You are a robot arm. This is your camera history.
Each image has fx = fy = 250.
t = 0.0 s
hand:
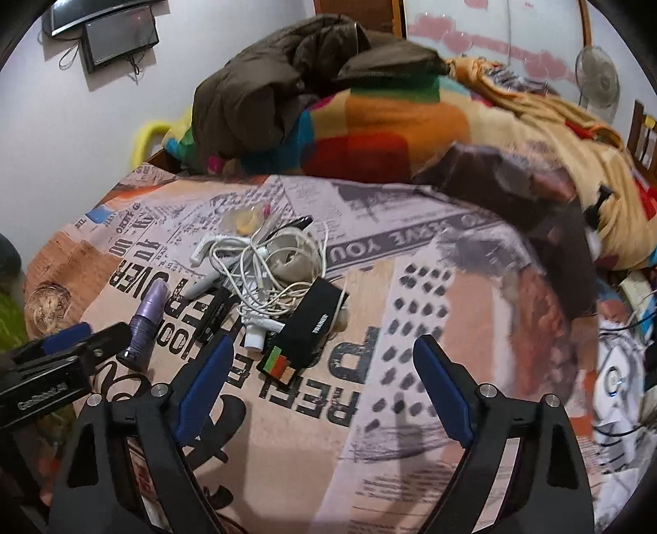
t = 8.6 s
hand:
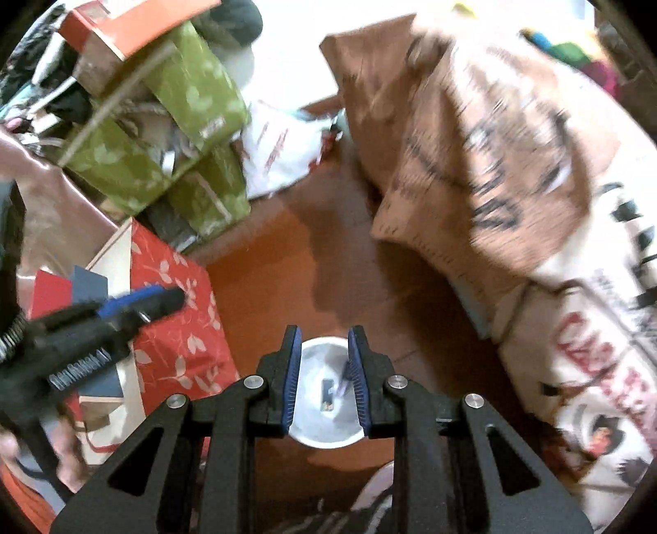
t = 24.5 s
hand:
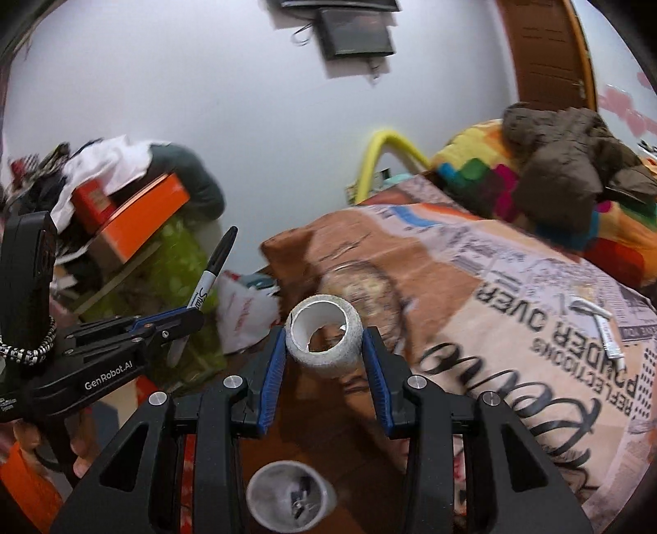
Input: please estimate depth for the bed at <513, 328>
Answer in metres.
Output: Around 0.256 m.
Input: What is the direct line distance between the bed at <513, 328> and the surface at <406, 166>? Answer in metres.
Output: Roughly 1.363 m in a straight line.
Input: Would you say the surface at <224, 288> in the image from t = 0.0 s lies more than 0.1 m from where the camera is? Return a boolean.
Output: true
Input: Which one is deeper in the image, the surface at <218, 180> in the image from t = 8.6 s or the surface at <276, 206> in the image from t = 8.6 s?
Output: The surface at <276, 206> in the image from t = 8.6 s is more distant.
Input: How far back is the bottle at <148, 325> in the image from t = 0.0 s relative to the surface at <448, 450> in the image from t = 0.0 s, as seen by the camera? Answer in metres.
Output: The bottle at <148, 325> in the image from t = 0.0 s sits 0.070 m further back.
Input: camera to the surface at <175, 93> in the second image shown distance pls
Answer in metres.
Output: Close to 0.337 m.
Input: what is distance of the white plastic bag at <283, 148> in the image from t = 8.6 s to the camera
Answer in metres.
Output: About 0.708 m from the camera.
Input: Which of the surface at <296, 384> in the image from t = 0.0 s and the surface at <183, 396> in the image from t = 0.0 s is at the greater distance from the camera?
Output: The surface at <296, 384> in the image from t = 0.0 s is further away.
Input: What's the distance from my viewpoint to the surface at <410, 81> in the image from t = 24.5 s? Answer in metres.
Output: Somewhere near 1.119 m.
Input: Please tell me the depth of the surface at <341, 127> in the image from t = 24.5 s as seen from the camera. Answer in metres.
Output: Approximately 1.106 m.
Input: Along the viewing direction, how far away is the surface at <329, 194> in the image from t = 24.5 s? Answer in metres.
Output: I'd estimate 1.253 m.
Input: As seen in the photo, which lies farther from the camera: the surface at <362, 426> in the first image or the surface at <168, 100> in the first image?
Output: The surface at <168, 100> in the first image is further away.
